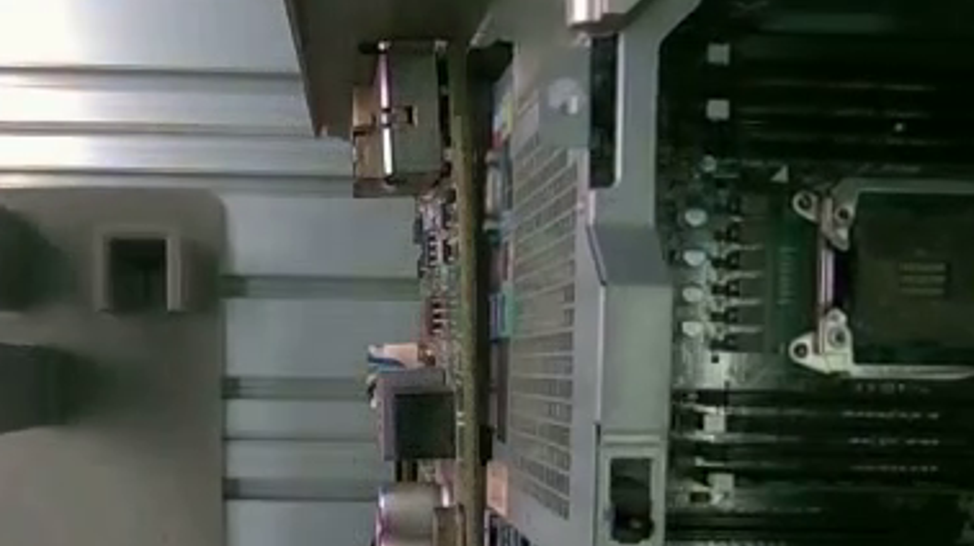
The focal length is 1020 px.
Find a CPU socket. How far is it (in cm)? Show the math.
Location: (923, 261)
Edges: (912, 376), (919, 181)
Size in the image = √((919 - 912)² + (376 - 181)²) = 195 px
Physical size ≈ 7.4 cm
Distance = focal length · physical size / size in the image = 1020 · 7.4 / 195 = 38.7 cm
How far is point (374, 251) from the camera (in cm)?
39.8
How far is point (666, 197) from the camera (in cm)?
38.2
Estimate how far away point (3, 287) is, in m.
0.372
